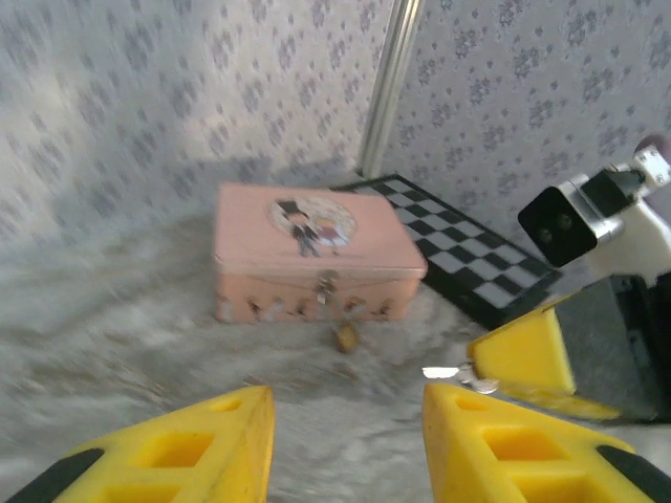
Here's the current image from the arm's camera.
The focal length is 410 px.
[request] If this image were split down the middle into two tiles, which tile would hold the part of the chessboard located at (485, 275), right or left?
[a] left
[b] right
[reply] b
[request] For the quickest grab of the chessboard located at (485, 275), should the gripper parked at the right or left edge of the picture be used?
[a] right
[b] left
[reply] a
